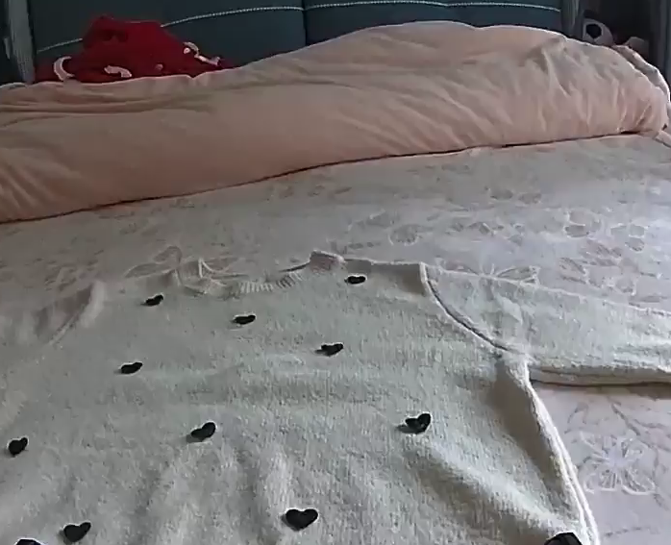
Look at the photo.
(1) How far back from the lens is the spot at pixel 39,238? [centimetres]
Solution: 92.0 centimetres
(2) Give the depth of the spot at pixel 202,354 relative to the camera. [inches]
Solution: 20.9 inches
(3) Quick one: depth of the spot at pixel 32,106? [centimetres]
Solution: 126.8 centimetres
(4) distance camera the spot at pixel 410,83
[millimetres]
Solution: 1240 millimetres
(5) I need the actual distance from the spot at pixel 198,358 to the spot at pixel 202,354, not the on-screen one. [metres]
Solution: 0.006 metres
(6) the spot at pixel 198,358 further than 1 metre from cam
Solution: no
